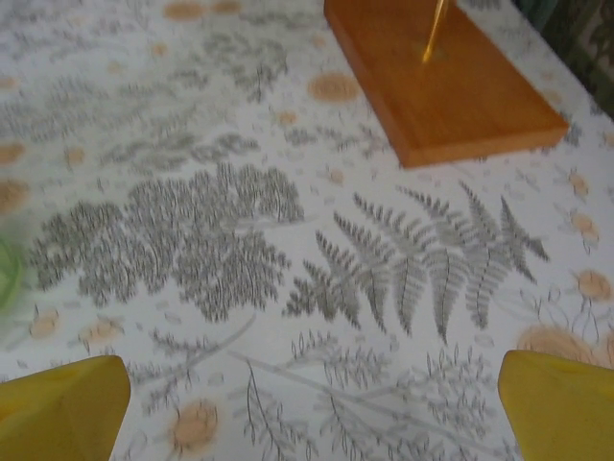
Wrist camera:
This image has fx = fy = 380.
Please tell me the depth of the spot at pixel column 511, row 108 as seen from the camera. Give it in mm. No need to be exact. Answer: Somewhere near 269 millimetres.
the depth at the spot at pixel column 51, row 305? Give it in mm. No need to be exact. Answer: Depth: 190 millimetres.
I need to know if the spot at pixel column 152, row 310 is closer than 90 millimetres to the camera. Answer: No.
